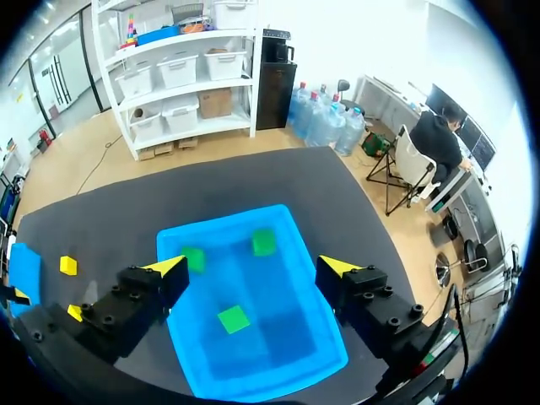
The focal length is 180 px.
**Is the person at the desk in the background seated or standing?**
The person is seated.

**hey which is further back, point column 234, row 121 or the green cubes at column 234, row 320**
point column 234, row 121

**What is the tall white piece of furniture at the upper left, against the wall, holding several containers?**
A shelving unit

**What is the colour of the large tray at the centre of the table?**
Blue

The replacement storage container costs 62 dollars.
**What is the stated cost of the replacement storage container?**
The replacement storage container costs 62 dollars.

